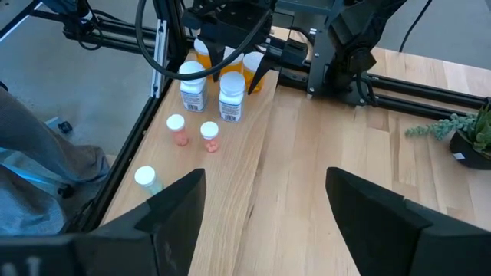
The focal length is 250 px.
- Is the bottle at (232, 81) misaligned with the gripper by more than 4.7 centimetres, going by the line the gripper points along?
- no
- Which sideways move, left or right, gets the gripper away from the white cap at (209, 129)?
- right
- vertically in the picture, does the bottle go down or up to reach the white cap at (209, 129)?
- down
